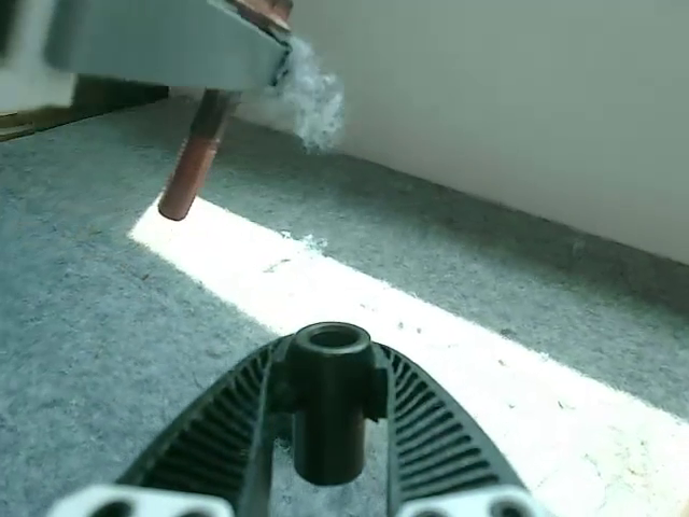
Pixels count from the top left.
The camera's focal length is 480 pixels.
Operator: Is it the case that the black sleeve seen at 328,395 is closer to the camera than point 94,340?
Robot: Yes
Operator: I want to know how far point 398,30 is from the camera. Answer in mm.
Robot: Roughly 477 millimeters.
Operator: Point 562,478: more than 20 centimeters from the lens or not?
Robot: Yes
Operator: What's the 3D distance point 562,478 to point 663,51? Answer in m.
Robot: Around 0.313 meters.
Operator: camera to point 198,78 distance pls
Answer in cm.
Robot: Its depth is about 10.3 centimeters.
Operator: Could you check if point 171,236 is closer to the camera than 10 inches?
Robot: No
